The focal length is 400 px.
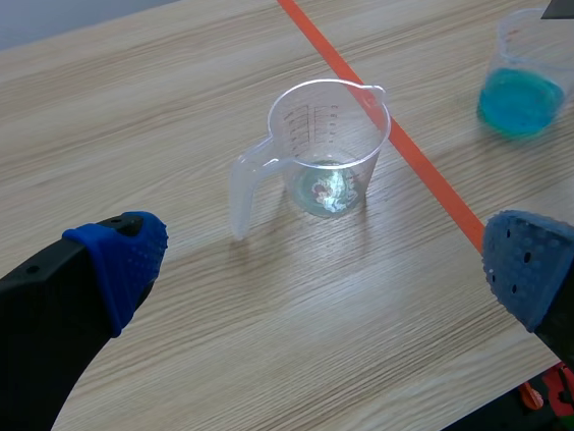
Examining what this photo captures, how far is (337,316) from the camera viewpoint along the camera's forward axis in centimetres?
31.2

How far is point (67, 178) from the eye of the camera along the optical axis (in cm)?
40.3

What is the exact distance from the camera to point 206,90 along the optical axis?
1.515ft

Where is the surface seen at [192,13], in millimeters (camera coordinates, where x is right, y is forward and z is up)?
(-130, 550, 280)

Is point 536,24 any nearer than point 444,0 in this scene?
Yes

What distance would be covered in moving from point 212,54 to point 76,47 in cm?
18.7

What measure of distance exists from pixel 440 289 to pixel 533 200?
0.131 metres

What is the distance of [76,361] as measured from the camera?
0.274 ft

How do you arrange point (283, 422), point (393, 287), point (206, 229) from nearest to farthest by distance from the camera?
1. point (283, 422)
2. point (393, 287)
3. point (206, 229)

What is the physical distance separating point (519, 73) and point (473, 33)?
0.566 ft

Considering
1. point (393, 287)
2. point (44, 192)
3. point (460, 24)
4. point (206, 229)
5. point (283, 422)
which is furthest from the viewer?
point (460, 24)

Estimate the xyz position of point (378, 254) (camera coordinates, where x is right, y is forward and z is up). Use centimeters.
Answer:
(7.7, 33.8, -3.3)

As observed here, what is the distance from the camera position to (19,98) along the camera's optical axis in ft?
1.556

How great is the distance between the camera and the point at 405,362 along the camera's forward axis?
0.954ft

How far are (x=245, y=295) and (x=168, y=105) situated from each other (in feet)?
0.817

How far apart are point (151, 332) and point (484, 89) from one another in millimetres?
384

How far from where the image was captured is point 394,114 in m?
0.422

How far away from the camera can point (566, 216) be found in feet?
1.134

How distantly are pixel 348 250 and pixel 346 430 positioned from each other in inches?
5.39

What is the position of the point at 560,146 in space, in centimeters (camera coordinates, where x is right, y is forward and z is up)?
(27.0, 38.7, 6.8)

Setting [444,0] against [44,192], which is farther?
[444,0]

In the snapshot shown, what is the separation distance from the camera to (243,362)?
11.74 inches

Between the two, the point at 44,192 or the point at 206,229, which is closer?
the point at 206,229
